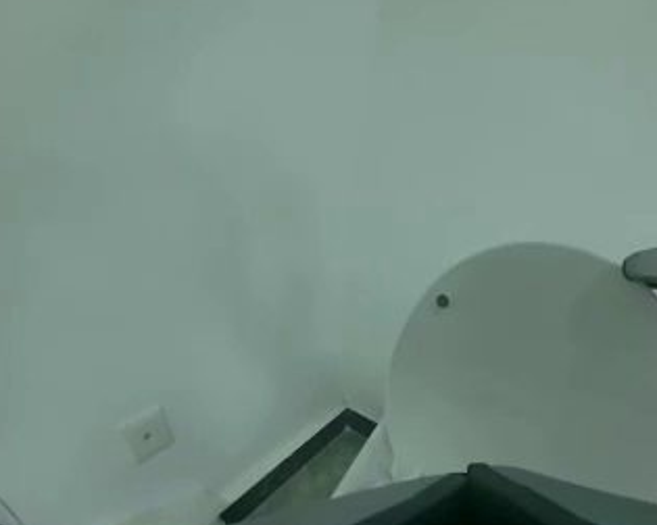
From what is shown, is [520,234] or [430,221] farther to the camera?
[430,221]

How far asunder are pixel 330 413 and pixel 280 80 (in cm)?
86.8

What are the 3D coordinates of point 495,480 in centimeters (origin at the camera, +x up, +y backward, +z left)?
(-6.8, -7.2, -4.6)

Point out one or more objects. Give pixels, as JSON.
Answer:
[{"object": "lid", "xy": [530, 365]}]

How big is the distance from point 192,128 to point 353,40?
1.349 ft

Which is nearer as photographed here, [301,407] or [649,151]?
[649,151]

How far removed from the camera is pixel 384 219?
75.6cm

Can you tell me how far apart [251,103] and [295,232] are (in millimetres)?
270

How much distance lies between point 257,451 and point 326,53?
904 millimetres

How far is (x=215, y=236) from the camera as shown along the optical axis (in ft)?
1.965

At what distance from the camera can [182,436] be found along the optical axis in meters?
0.587

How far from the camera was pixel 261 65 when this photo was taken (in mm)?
565

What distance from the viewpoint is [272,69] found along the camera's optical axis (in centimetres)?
58.2

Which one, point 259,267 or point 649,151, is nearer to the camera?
point 649,151

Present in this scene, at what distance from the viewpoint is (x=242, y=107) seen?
56.8cm

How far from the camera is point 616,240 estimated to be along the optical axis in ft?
1.334

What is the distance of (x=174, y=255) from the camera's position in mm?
551

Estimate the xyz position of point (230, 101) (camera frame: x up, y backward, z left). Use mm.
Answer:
(268, -548, 175)
